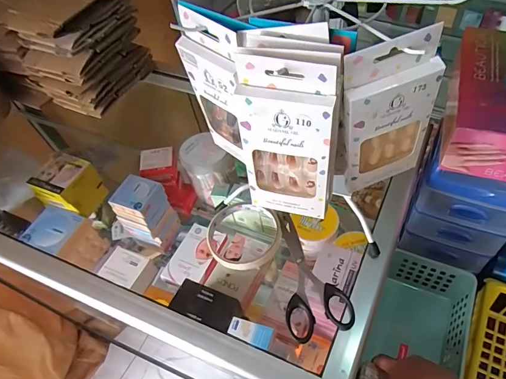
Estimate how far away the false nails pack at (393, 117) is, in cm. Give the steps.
Edges: (442, 22), (348, 191)
Actual size ≈ 15.0 cm
Size in the image = sqrt((442 - 348)^2 + (191 - 22)^2) = 193 px
Focal length ≈ 360 px
Distance = focal length * actual size / size in the image = 360 * 15.0 / 193 = 28.0 cm
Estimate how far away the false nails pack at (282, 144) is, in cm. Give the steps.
Edges: (287, 58), (288, 213)
Actual size ≈ 11.8 cm
Size in the image = sqrt((288 - 287)^2 + (213 - 58)^2) = 155 px
Distance = focal length * actual size / size in the image = 360 * 11.8 / 155 = 27.4 cm
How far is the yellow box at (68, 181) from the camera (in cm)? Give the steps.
Edges: (47, 162), (95, 211)
Actual size ≈ 13.5 cm
Size in the image = sqrt((95 - 47)^2 + (211 - 162)^2) = 69 px
Distance = focal length * actual size / size in the image = 360 * 13.5 / 69 = 70.4 cm
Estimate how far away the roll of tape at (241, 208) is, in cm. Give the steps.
Edges: (206, 237), (282, 237)
Actual size ≈ 8.8 cm
Size in the image = 282 - 206 = 76 px
Distance = focal length * actual size / size in the image = 360 * 8.8 / 76 = 41.7 cm
